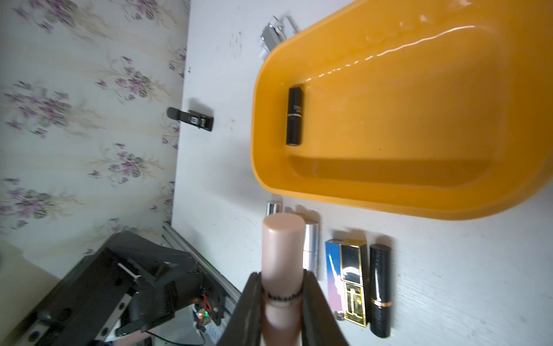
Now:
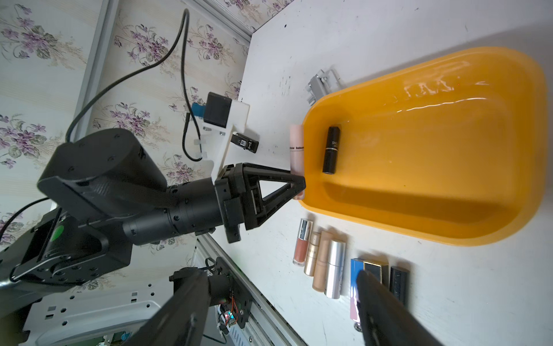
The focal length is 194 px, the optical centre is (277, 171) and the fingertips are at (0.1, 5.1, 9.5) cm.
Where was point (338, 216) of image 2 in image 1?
[306, 196]
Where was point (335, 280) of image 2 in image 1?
[310, 266]
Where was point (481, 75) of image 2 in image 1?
out of view
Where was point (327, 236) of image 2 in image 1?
[297, 218]
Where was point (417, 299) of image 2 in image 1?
[400, 277]
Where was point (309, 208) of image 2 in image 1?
[273, 191]
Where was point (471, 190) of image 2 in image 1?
[458, 147]
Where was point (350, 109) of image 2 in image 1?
[310, 62]
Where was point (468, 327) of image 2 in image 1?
[457, 303]
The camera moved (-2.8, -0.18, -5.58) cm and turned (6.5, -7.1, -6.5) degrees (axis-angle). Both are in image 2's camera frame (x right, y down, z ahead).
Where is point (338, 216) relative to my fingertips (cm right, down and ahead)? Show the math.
In image 1: (306, 196)
Lens distortion: small
Without the rotation = (306, 196) rotated by (-6.5, 7.1, 6.5) degrees = (328, 224)
Disparity in x = 328 − 338 = -10 px
Pixels from centre = 328 − 277 = 51 px
Depth = (focal length × move right − pixels from centre × move ahead) / disparity = (194 × (-2.8) − 51 × (-5.58)) / (-10) = (-543.2 − (-284.58)) / (-10) = -258.62 / (-10) = 25.9 cm
Right of the camera ≈ 8.1 cm
Down from the camera ≈ 5.5 cm
From the fingertips = (right, down, depth) − fingertips = (8.1, 5.5, 25.9) − (0.1, 5.1, 9.5) = (8.0, 0.4, 16.4) cm
If I closed now, would that point be between the fingertips? no
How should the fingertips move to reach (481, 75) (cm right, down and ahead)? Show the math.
In image 1: out of view, so can't triangulate
Depth ≈ 18.5 cm
Right of the camera ≈ 19.5 cm
Down from the camera ≈ -8.6 cm
From the fingertips = (right, down, depth) − fingertips = (19.5, -8.6, 18.5) − (0.1, 5.1, 9.5) = (19.4, -13.7, 9.0) cm
If I closed now, would that point be between the fingertips? no
